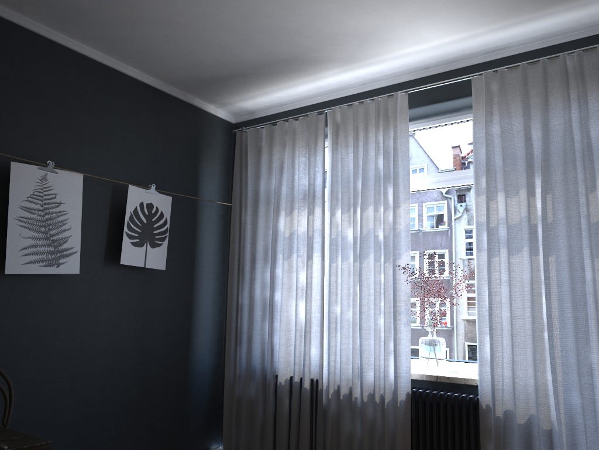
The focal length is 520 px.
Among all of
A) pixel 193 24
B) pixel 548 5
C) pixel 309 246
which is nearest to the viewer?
pixel 548 5

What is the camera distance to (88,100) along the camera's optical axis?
11.8ft

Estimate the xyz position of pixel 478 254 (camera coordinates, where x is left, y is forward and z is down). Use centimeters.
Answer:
(-111, 322, 13)

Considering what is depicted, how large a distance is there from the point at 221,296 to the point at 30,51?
237 cm

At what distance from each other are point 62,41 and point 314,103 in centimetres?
192

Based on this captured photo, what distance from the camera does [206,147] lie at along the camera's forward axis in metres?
4.53

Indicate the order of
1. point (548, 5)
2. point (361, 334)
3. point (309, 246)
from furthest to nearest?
point (309, 246), point (361, 334), point (548, 5)

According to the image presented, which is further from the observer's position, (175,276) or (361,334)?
(175,276)

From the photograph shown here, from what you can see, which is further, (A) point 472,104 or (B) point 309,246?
(B) point 309,246

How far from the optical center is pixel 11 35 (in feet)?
10.4

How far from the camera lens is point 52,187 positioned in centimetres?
324

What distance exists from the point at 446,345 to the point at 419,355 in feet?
0.82

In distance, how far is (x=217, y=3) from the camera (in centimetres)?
304

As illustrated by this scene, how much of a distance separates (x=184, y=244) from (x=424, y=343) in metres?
2.04

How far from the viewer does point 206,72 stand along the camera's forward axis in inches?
155

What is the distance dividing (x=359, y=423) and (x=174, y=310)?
65.4 inches

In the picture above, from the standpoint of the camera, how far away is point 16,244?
3.03 metres

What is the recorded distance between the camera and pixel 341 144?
3.86 metres

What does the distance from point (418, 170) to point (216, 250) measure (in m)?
1.85

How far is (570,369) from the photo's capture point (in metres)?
2.85

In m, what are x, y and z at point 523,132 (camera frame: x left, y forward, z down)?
(-1.37, 3.18, -0.62)

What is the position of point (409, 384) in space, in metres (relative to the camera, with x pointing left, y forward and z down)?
(-0.72, 3.39, 0.98)

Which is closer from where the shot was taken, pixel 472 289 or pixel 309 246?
pixel 472 289
